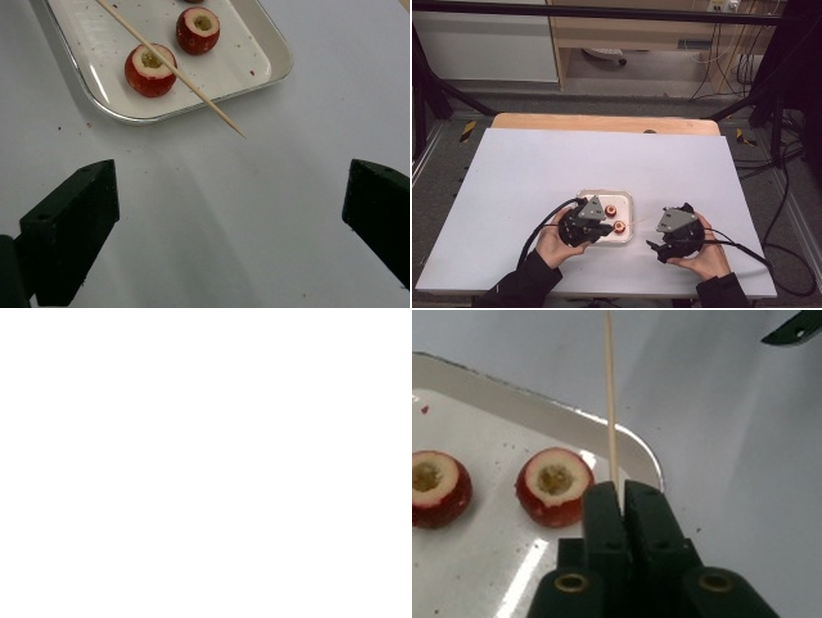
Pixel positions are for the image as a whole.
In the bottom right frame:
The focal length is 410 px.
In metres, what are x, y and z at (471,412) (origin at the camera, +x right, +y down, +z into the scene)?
(-0.069, -0.025, 0.192)

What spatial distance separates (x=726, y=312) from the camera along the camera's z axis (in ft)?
0.792

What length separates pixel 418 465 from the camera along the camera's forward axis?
0.154 m

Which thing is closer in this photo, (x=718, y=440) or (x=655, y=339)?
(x=718, y=440)

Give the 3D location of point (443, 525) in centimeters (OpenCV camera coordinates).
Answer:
(-6.9, 2.4, 15.6)

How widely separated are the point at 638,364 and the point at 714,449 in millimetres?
61

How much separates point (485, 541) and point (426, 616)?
36mm

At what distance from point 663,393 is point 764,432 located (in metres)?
0.051

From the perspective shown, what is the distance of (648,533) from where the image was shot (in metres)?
0.081

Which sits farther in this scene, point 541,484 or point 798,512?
point 798,512

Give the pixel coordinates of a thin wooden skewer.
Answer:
[612,387]

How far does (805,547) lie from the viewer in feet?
0.577

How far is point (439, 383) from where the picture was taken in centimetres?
19.2

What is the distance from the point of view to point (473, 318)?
22.6 centimetres

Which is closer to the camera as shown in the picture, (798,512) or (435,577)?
(435,577)

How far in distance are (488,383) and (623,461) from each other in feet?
0.229

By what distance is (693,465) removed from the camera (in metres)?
0.191

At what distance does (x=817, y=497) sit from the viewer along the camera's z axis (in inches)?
7.39
